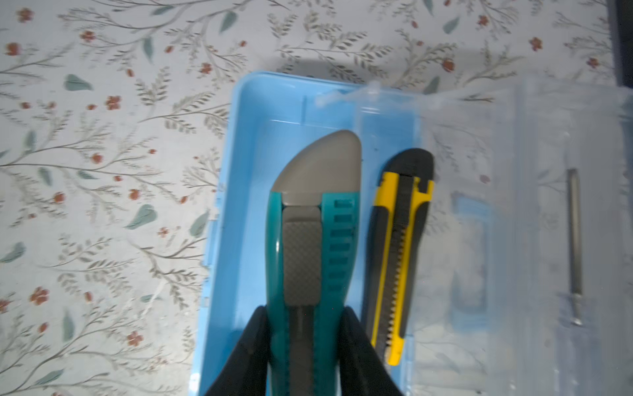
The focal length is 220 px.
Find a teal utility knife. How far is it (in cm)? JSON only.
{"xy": [313, 200], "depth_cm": 7.5}
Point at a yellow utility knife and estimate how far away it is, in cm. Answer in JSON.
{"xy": [405, 184], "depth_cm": 15.7}
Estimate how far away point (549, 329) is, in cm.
24.0
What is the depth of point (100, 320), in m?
0.224
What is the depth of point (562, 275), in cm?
24.7
